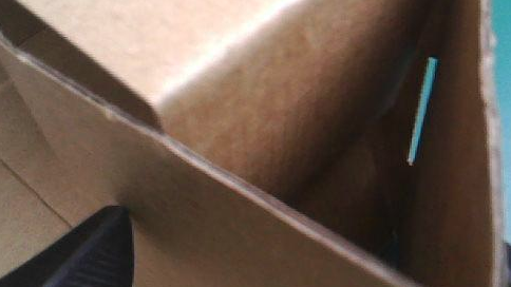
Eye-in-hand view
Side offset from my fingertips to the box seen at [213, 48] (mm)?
The horizontal offset in the image from the tool tip to the box seen at [213, 48] is 13 mm to the left.
